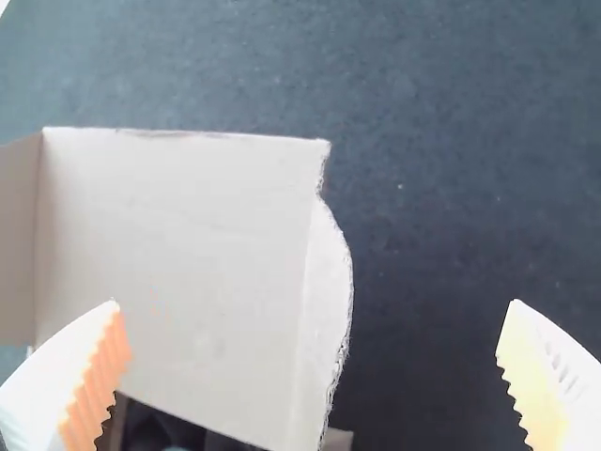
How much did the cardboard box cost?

Can't tell from the photo.

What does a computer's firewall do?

Blocks unwanted network traffic.

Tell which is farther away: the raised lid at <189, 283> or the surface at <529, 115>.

surface at <529, 115>

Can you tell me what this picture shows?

A cardboard box with its flap raised sits on a dark, speckled surface, with two ridged gripper fingers at the sides of the view.

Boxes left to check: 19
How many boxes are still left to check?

19 boxes.

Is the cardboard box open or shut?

Open.

